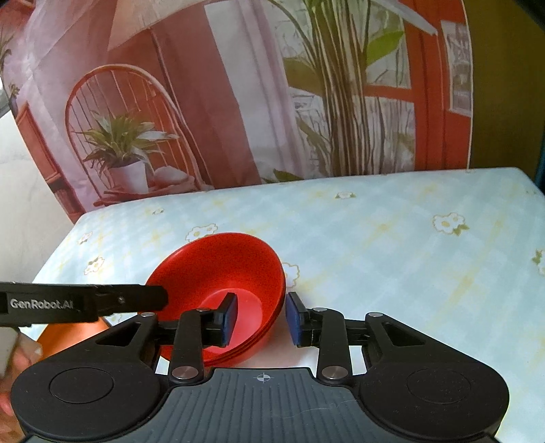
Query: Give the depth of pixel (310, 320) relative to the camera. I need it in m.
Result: About 0.099 m.
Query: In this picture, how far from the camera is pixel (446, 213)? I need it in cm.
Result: Its depth is about 24.2 cm.
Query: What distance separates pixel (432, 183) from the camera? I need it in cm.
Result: It's 29.2 cm away.
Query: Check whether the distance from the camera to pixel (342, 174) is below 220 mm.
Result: no
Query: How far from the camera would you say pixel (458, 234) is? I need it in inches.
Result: 8.4 in or so.
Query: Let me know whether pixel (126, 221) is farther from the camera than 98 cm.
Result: no
